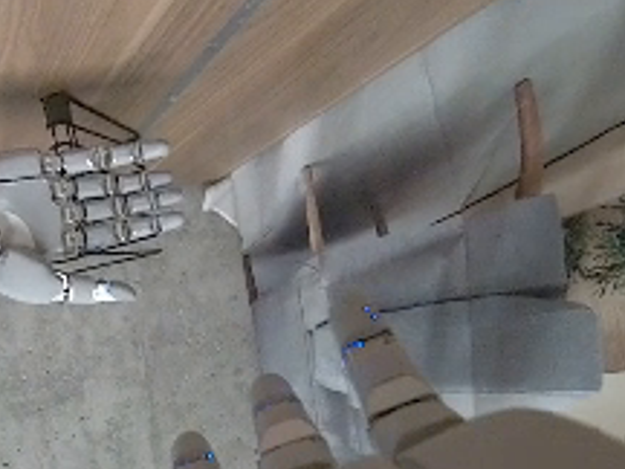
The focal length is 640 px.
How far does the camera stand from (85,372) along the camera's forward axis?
0.995 meters

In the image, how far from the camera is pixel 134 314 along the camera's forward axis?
1.070m

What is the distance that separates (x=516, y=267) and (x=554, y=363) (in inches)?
3.65

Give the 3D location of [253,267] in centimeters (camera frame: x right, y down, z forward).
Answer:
(-10.5, 5.3, 114.4)

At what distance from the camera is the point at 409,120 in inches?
32.46

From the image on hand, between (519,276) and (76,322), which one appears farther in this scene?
(76,322)

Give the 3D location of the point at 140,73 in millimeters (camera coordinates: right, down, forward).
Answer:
(-159, -137, 601)

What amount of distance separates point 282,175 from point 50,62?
0.560 metres

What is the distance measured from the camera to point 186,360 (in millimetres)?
1104

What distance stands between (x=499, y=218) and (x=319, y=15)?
0.851ft

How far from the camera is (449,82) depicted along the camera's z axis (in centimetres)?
77.5

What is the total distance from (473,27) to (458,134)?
0.094 meters

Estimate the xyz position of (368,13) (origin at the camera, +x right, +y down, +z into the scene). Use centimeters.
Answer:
(3.8, -17.4, 64.3)

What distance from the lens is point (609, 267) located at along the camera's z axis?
0.611m

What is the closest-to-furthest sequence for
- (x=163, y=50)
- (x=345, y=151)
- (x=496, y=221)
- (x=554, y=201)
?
(x=163, y=50), (x=554, y=201), (x=496, y=221), (x=345, y=151)

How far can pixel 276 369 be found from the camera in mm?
1099

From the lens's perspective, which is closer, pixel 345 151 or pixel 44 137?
pixel 44 137

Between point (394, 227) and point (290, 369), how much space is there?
0.312 meters

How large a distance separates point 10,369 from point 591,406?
753 millimetres

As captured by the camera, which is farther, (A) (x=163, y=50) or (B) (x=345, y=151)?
(B) (x=345, y=151)

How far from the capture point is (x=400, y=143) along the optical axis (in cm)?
84.3

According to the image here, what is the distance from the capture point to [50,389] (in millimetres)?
955

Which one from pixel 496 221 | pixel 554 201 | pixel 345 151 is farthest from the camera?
pixel 345 151
